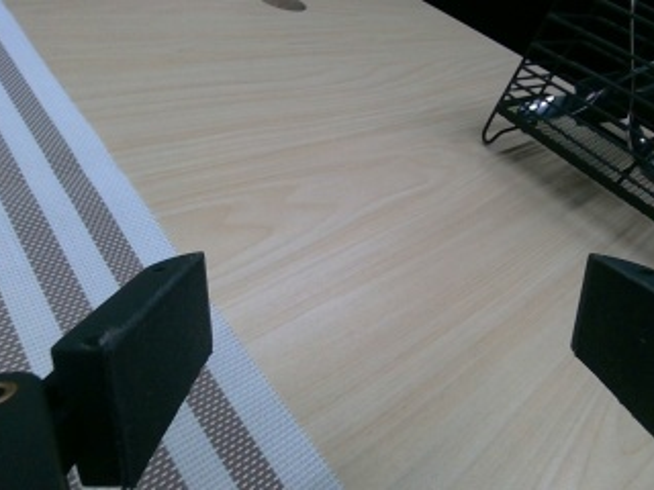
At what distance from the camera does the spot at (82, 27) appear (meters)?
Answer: 0.316
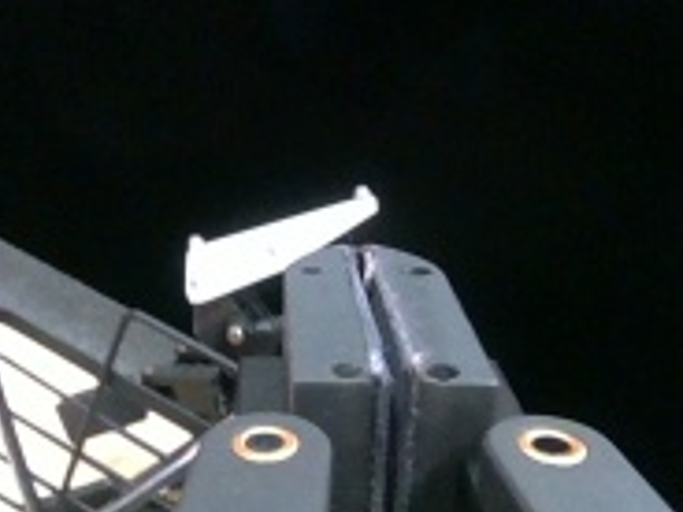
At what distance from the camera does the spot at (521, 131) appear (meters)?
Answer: 1.164
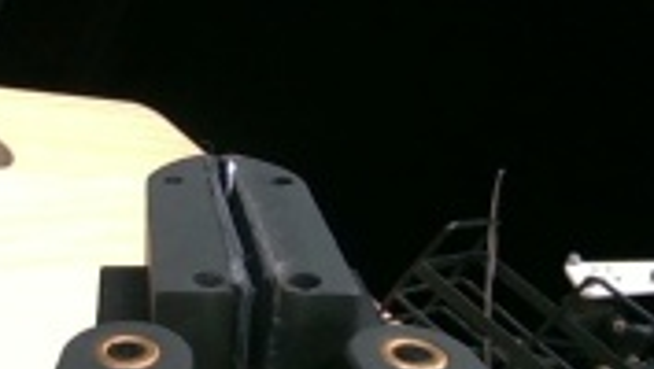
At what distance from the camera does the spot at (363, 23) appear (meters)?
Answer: 1.561
